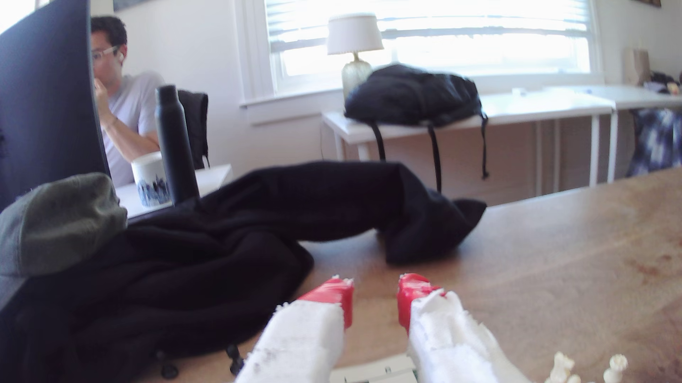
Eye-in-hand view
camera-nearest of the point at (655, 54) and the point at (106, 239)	the point at (106, 239)
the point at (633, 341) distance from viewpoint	30.8 centimeters
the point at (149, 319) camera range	33.9 centimeters
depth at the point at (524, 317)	38.5 centimeters
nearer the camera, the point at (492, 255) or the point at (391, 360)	the point at (391, 360)
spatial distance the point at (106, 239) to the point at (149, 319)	9.8 centimeters
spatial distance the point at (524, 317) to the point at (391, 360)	13.8 centimeters
